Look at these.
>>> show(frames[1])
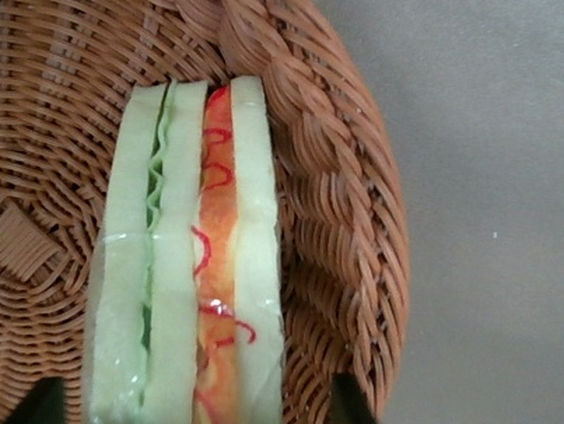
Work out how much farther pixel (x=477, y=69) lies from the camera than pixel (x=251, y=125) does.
It's 3.1 centimeters farther away.
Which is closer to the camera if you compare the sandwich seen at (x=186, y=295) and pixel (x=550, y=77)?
The sandwich seen at (x=186, y=295), I think.
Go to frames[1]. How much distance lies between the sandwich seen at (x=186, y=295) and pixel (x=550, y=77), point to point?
That's roughly 15.3 centimeters.
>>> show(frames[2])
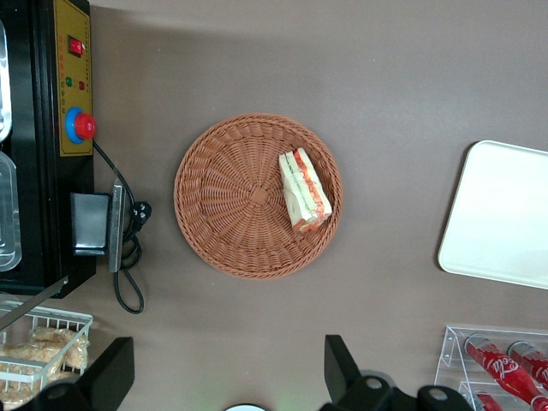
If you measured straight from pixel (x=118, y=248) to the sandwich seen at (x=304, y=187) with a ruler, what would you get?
About 33.0 centimeters apart.
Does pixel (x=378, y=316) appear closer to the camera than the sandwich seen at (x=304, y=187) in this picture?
No
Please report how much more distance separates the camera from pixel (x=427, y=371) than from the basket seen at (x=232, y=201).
About 9.7 centimeters further away.
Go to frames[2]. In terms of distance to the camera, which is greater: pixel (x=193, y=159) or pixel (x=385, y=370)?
It would be pixel (x=385, y=370).
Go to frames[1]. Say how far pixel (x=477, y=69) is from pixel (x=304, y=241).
Estimated: 9.0 centimeters.
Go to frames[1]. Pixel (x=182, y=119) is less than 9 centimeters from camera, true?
No
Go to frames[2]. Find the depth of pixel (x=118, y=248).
The camera is 56.1 centimeters from pixel (x=118, y=248).
